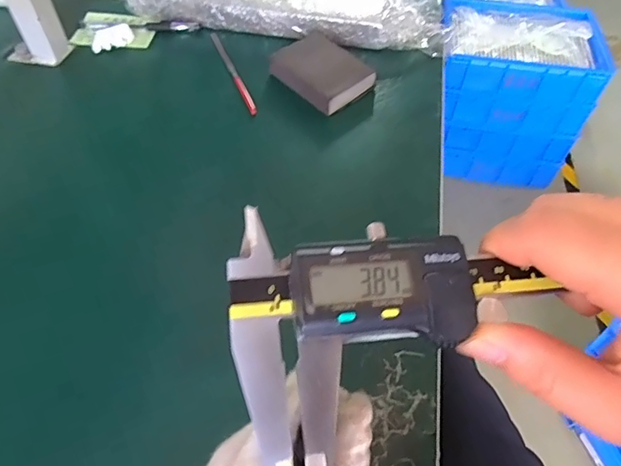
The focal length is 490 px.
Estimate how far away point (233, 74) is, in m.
0.544
